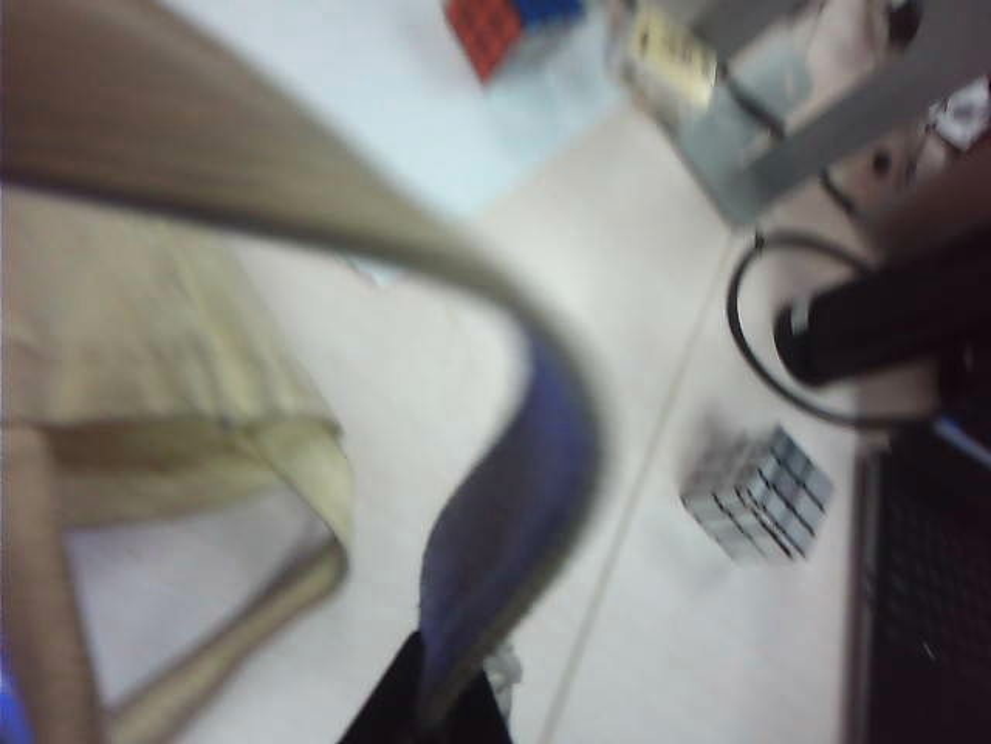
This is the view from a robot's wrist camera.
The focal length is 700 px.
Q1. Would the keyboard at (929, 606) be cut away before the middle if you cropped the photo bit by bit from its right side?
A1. Yes.

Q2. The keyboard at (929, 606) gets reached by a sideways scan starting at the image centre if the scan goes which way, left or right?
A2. Right.

